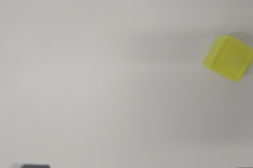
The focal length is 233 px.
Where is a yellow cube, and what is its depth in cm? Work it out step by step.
Location: (228, 57)
Edge pixels: (211, 47), (247, 68)
Apparent size = sqrt((247 - 211)^2 + (68 - 47)^2) = 42 px
Real size: about 6.4 cm
Depth = focal length * real size / apparent size = 233 * 6.4 / 42 = 35.5 cm
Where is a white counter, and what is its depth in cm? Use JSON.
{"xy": [109, 101], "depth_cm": 43.4}
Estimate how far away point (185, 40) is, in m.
0.407
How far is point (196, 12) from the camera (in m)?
0.395
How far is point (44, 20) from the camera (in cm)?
40.0
